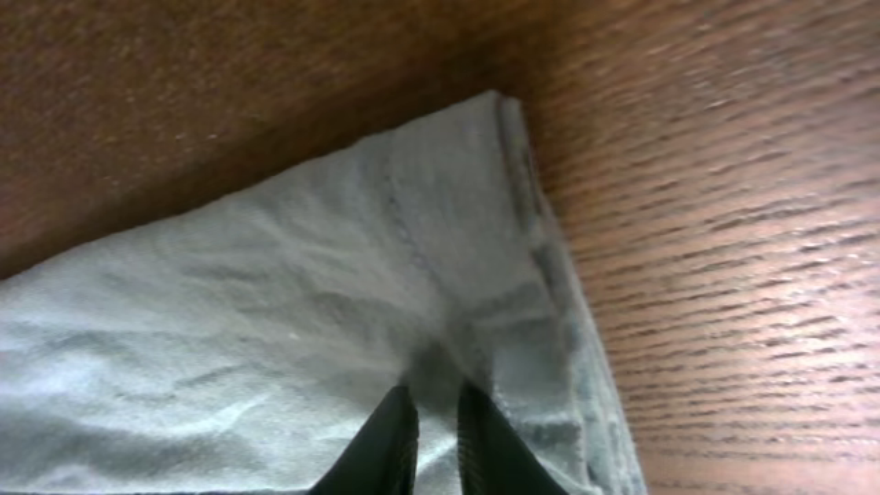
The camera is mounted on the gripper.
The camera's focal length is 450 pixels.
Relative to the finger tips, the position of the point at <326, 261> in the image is higher.
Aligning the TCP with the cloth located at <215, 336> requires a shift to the left.
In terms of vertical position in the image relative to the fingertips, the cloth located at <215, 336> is further up.
